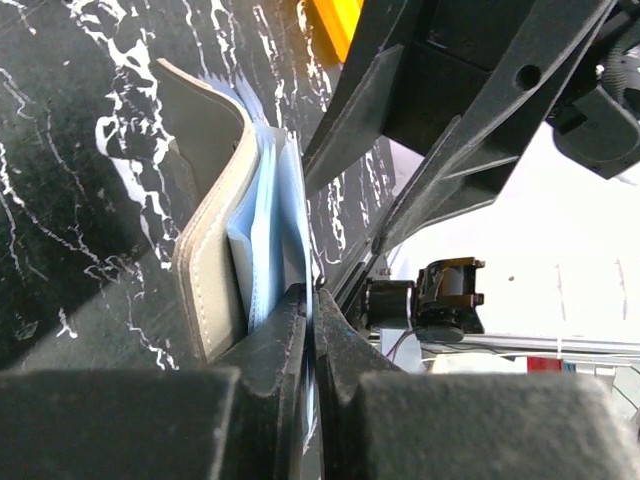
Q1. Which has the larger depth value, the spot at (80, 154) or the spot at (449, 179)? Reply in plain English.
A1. Probably the spot at (80, 154).

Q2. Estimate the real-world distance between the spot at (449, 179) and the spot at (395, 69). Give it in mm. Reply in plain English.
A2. Roughly 57 mm in a straight line.

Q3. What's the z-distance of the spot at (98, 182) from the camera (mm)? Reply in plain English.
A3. I'd estimate 217 mm.

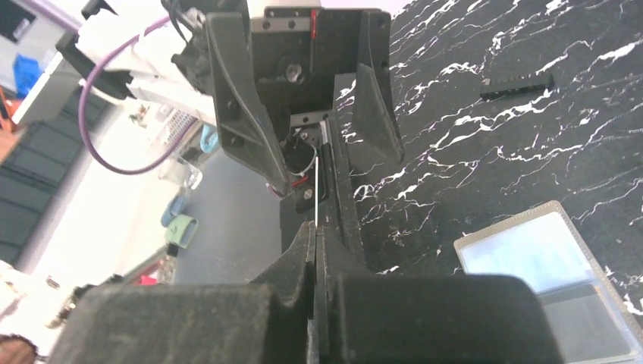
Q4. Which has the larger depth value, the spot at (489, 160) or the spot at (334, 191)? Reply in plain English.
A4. Probably the spot at (334, 191).

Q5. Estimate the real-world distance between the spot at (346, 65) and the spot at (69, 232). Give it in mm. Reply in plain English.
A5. Roughly 2257 mm in a straight line.

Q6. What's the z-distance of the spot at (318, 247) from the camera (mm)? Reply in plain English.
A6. I'd estimate 106 mm.

